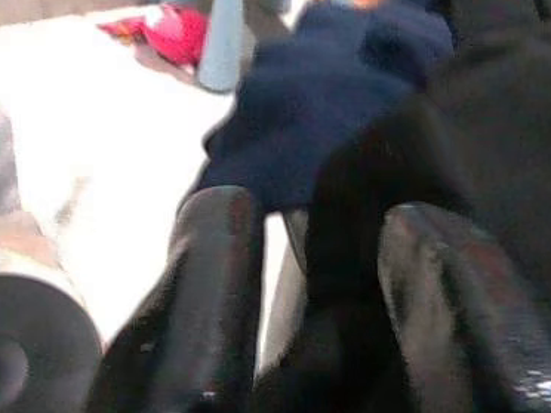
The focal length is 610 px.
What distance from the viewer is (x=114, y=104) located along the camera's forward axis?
114.1cm

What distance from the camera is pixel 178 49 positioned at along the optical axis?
3.923 feet

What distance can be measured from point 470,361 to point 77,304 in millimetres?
847

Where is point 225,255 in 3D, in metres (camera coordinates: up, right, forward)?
(-0.006, -0.006, 0.075)

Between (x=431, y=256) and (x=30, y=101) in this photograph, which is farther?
(x=30, y=101)

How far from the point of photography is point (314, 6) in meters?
0.361

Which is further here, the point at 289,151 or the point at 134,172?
the point at 134,172

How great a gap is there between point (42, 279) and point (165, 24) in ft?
1.861

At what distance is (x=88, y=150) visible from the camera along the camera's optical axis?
1.055m

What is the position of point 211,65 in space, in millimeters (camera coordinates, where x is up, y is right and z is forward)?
(278, -127, 1184)

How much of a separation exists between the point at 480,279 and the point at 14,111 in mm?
1132

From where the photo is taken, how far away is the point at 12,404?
2.468 ft

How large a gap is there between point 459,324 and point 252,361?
0.024 m

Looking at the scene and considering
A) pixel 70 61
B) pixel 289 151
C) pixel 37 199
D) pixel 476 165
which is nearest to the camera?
pixel 476 165

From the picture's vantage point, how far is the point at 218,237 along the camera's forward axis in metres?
0.078

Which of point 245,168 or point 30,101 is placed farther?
point 30,101

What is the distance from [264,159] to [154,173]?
781mm

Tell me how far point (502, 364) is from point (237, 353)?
0.089 feet

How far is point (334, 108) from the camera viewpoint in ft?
0.958

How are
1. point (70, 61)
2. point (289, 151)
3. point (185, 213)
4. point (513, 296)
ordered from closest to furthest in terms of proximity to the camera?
1. point (513, 296)
2. point (185, 213)
3. point (289, 151)
4. point (70, 61)

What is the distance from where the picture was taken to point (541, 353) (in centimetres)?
6.2

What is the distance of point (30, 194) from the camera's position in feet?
3.197

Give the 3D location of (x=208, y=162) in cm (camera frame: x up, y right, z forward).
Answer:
(2.6, -3.9, 34.8)
